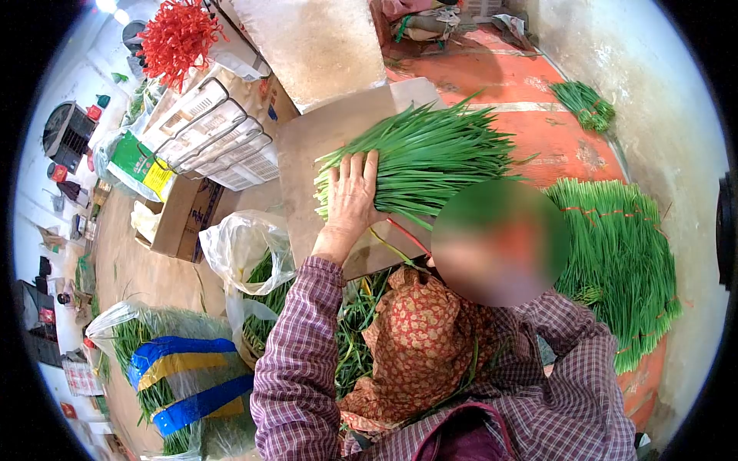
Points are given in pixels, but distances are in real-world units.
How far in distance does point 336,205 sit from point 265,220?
0.190 metres

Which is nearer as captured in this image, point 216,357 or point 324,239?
point 324,239

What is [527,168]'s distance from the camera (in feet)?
2.475

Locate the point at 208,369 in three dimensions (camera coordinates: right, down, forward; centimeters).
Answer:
(-45.2, 37.3, 44.1)

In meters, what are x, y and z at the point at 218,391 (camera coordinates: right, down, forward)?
(-0.419, 0.426, 0.415)

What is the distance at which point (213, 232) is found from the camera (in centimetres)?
39.2

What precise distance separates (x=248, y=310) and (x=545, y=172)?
117.0cm

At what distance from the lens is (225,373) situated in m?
0.496

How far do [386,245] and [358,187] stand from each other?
0.408 feet

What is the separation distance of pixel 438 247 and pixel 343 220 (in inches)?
5.52

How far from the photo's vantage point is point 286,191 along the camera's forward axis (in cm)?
48.4

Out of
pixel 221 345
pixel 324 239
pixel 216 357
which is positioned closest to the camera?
pixel 324 239

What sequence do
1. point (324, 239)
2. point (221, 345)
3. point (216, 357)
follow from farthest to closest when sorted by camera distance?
point (221, 345)
point (216, 357)
point (324, 239)

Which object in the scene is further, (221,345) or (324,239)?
(221,345)

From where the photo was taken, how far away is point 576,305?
0.265m

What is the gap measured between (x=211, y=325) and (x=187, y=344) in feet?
0.581

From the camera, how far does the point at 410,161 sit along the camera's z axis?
368mm

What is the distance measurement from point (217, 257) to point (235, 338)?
0.354 metres

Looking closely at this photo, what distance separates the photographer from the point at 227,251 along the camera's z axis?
425 mm

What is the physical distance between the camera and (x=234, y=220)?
0.413 meters

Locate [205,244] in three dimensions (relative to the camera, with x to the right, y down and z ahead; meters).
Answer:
(-0.352, 0.026, 0.398)

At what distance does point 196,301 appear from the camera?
89.7 centimetres
